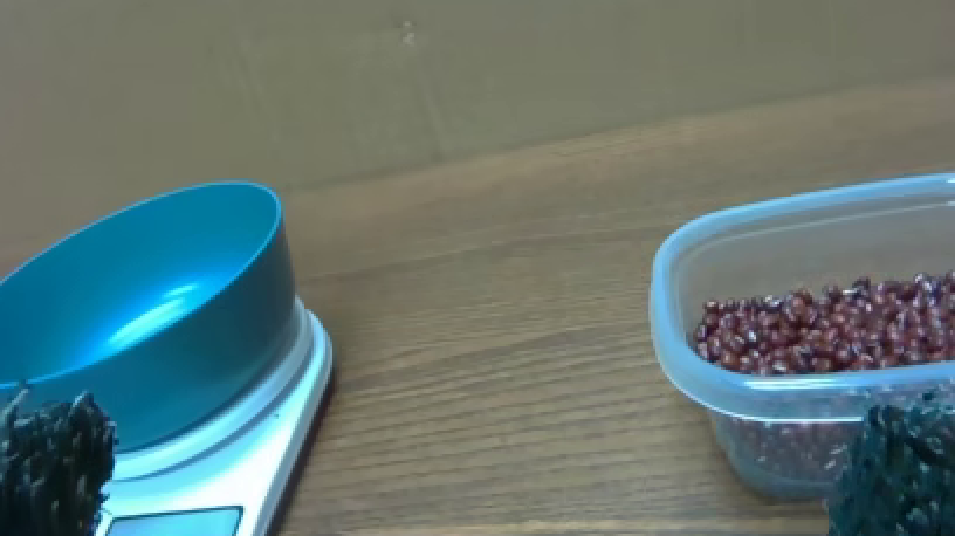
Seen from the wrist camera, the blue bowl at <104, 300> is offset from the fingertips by 22.3 cm to the left.
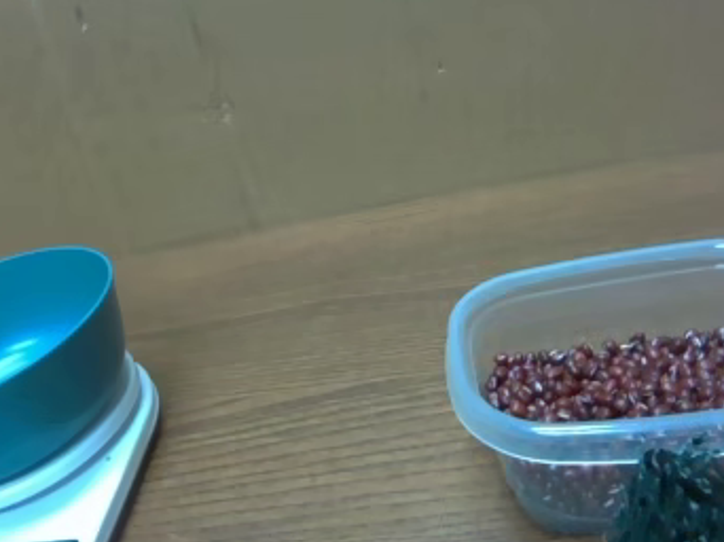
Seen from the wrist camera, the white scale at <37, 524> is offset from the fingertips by 13.1 cm to the left.
